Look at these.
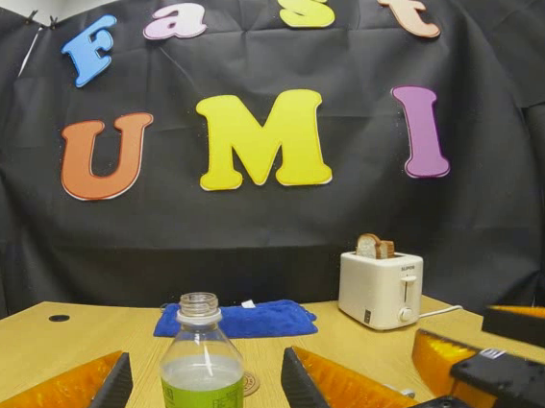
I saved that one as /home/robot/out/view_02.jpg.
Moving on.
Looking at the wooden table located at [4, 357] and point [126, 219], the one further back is point [126, 219].
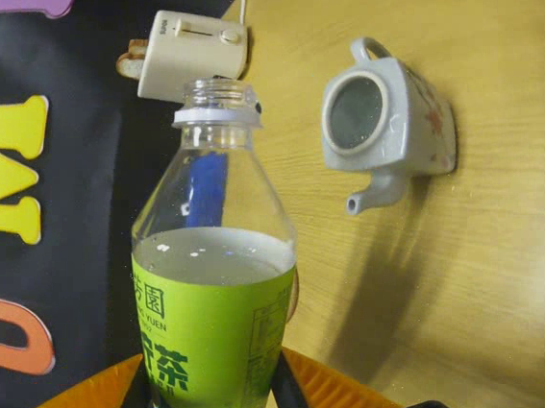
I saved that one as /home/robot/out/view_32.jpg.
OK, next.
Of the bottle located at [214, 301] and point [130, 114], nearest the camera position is the bottle located at [214, 301].
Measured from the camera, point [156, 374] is 9 cm away.
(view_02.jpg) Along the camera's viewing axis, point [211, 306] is 16 cm out.
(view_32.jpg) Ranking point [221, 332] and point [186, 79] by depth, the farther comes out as point [186, 79].
